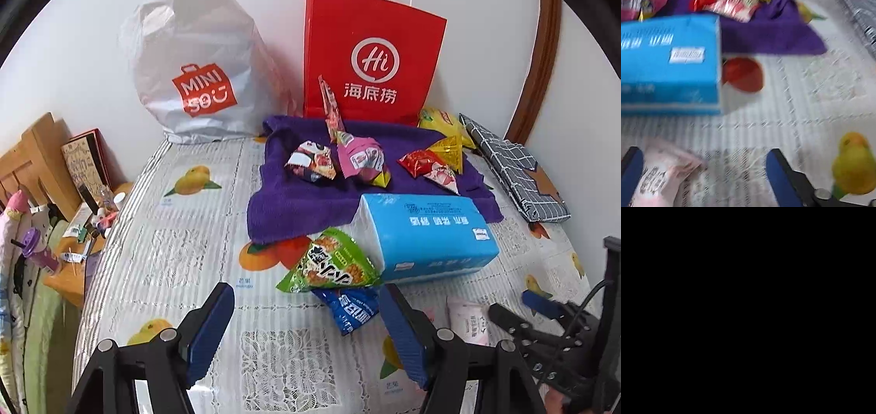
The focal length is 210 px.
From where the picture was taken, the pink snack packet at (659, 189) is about 12.8 centimetres away.
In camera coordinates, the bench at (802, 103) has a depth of 20.5 centimetres.
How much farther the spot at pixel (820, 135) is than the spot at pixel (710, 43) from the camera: 2.5 centimetres.
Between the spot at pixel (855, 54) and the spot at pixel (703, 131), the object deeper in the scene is the spot at pixel (855, 54).
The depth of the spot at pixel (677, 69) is 14.5 centimetres.
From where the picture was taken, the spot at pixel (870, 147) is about 18.1 centimetres away.
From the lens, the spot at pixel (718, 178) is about 15.6 centimetres away.
